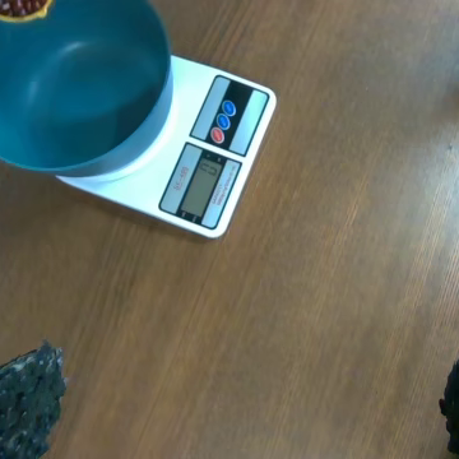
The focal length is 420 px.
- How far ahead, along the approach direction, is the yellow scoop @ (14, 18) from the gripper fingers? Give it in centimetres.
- 24.1 centimetres.
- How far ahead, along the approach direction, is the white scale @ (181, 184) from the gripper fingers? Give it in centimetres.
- 28.4 centimetres.
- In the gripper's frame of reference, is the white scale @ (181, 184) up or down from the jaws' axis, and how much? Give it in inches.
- Down by 2.2 inches.
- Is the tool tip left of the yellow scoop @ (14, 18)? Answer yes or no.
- No.
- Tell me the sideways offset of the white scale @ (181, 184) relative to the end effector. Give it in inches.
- Left by 2.8 inches.
